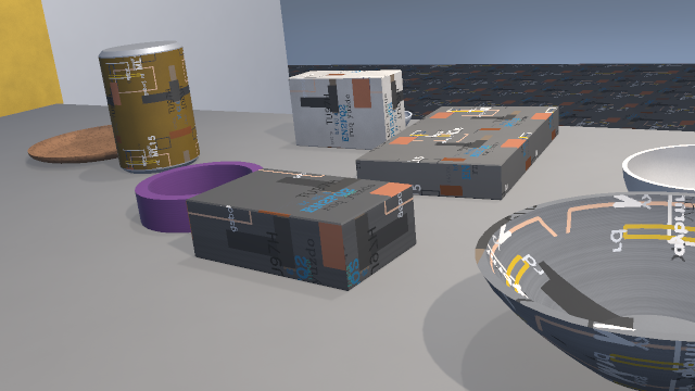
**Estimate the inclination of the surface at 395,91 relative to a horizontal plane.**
Roughly 90 degrees.

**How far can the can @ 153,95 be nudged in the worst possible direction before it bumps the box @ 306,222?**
Roughly 19.1 centimetres.

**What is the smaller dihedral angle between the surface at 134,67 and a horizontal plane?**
Roughly 90 degrees.

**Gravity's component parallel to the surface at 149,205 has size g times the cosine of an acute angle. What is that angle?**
Roughly 0 degrees.

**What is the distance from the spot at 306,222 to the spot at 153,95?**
Roughly 30.7 centimetres.

